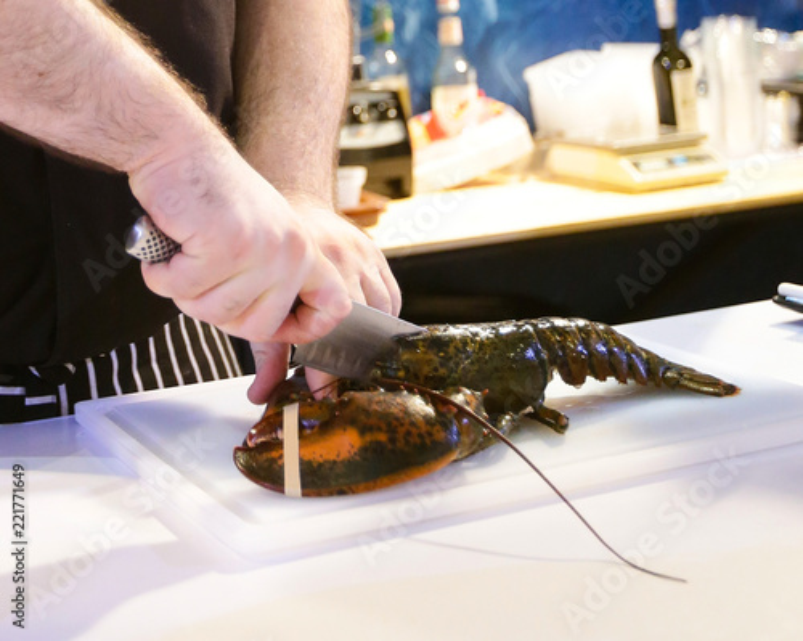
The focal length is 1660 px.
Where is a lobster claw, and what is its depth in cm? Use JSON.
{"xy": [354, 442], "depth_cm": 107.4}
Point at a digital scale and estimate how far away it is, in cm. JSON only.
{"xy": [636, 163], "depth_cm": 223.5}
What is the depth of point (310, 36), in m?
1.46
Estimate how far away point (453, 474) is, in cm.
109.9
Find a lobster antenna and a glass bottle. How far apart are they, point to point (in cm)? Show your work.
Lobster antenna: at (533, 469), depth ≈ 108.5 cm
Glass bottle: at (453, 79), depth ≈ 244.8 cm
Offset across the image ≈ 45.2 cm
Depth offset = 244.8 - 108.5 = 136.3 cm
Distance = √(offset across the image² + depth offset²) = √(45.2² + 136.3²) = 143.6 cm
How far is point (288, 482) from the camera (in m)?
1.07
